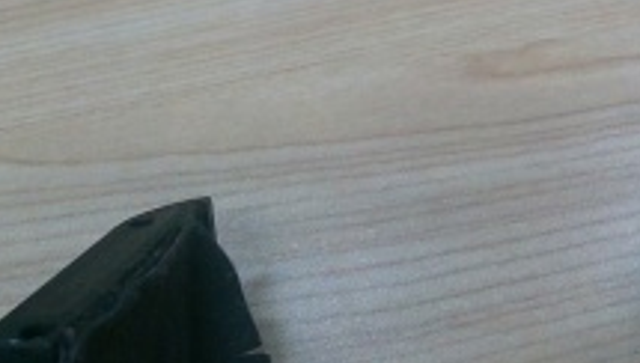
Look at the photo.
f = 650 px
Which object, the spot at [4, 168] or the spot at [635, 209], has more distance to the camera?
The spot at [4, 168]

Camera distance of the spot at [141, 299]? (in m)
0.075 m

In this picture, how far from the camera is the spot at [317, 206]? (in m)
0.116 m

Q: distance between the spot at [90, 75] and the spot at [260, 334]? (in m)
0.064 m

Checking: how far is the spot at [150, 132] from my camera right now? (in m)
0.128 m

